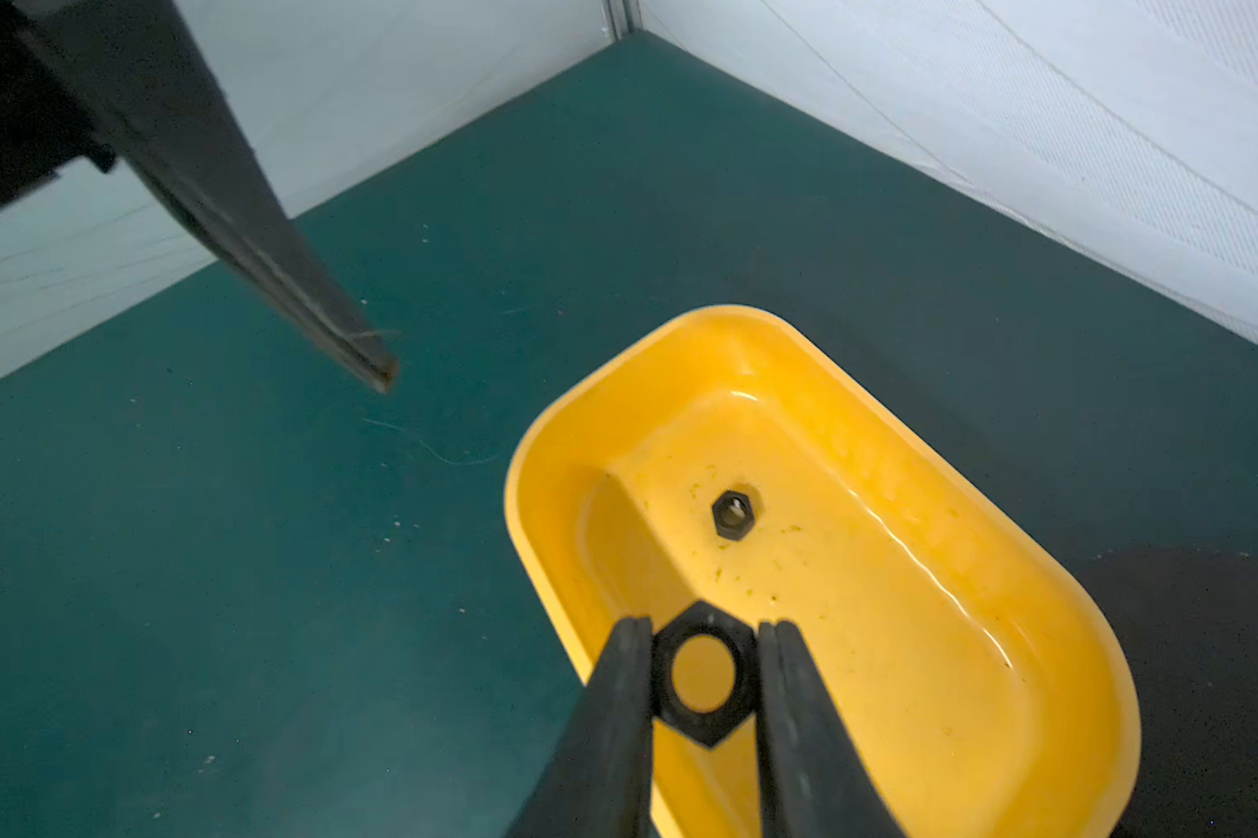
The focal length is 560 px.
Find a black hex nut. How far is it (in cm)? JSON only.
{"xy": [705, 730], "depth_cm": 7.7}
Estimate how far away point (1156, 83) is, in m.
0.313
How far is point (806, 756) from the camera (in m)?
0.065
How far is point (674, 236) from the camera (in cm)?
46.3
